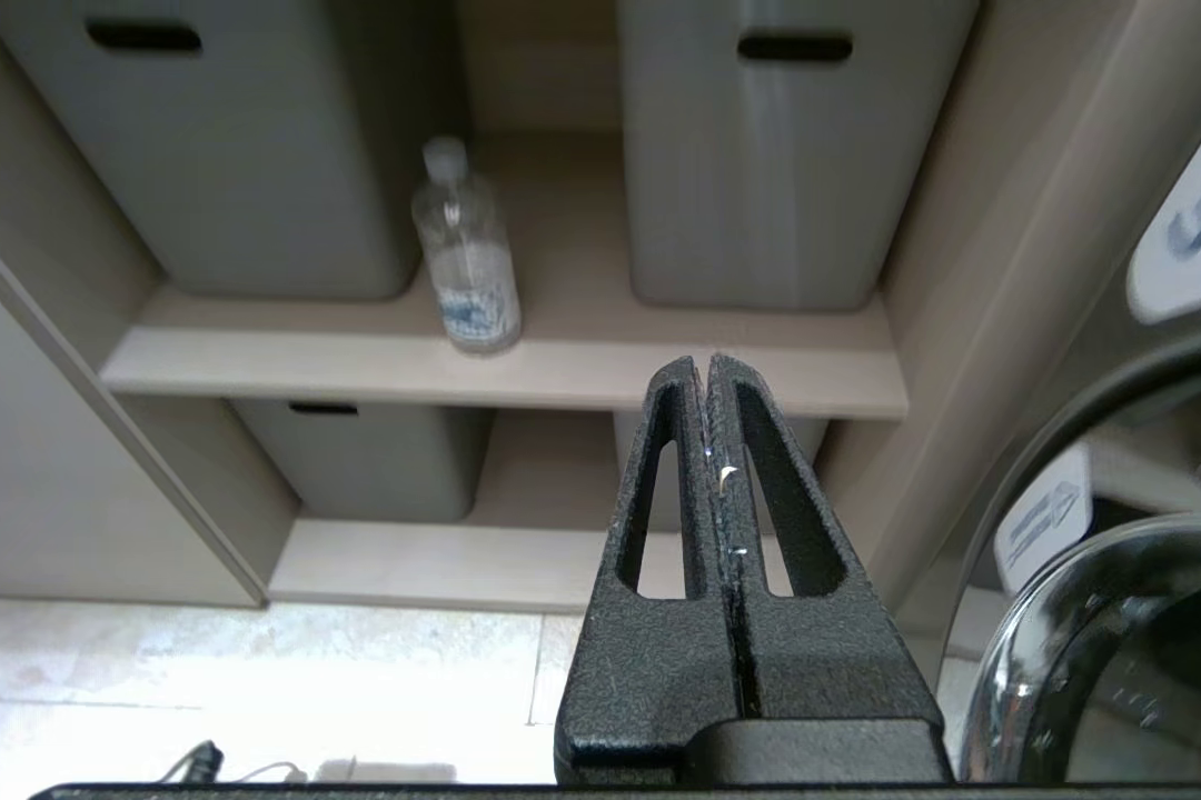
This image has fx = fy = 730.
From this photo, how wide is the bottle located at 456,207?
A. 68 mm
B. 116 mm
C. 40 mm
A
